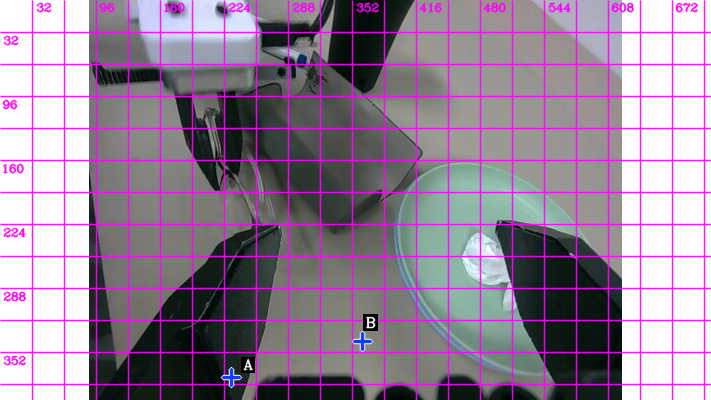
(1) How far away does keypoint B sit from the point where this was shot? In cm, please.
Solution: The distance between the camera and keypoint B comes out to 20.3 cm.
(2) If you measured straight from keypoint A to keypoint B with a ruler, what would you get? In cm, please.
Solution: From keypoint A to keypoint B it is 15.2 cm.
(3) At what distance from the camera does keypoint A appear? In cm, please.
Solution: Keypoint A lies at roughly 6.4 cm from the camera.
